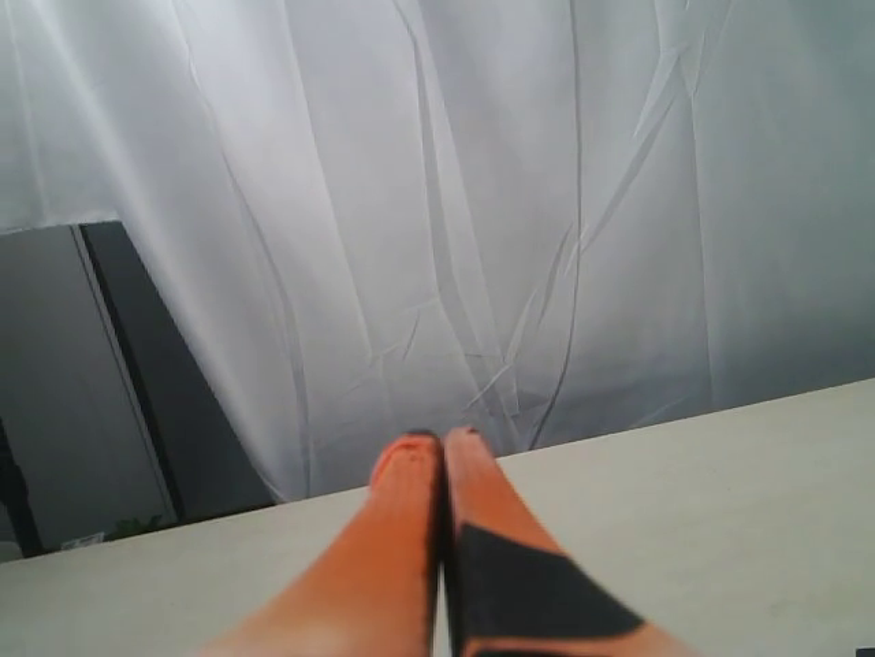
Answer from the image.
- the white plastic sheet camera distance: 78cm
